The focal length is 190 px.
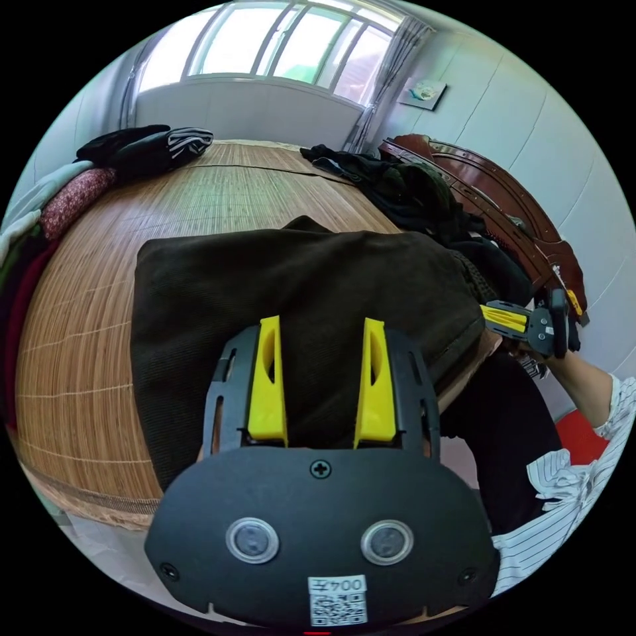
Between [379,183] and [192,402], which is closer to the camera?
[192,402]

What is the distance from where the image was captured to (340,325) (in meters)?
0.218

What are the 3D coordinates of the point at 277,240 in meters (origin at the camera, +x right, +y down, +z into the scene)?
(-0.060, -0.116, 0.241)

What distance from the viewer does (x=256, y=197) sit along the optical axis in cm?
41.8

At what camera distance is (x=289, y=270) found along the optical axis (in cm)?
22.8

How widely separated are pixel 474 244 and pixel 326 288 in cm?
80.0

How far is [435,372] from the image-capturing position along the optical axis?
214mm

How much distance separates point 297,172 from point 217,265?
0.764 meters

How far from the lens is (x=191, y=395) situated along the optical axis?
5.15 inches

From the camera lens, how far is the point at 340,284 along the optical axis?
0.848ft

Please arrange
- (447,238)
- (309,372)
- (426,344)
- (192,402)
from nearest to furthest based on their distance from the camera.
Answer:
(192,402)
(309,372)
(426,344)
(447,238)

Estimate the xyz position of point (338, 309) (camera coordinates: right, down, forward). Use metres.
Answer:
(0.022, -0.019, 0.233)

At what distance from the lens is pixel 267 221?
36.3 centimetres

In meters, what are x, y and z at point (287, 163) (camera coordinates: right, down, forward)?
(-0.167, -0.819, 0.735)

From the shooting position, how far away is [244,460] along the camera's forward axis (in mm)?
46

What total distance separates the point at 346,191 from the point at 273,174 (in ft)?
1.019

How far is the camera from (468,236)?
0.668m

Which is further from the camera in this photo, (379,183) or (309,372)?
(379,183)

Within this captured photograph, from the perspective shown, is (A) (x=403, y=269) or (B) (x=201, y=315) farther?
(A) (x=403, y=269)

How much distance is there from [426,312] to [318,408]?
24.0 cm

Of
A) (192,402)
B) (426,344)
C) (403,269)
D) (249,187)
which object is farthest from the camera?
(249,187)

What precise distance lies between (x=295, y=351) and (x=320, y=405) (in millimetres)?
58

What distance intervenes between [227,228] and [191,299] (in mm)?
226
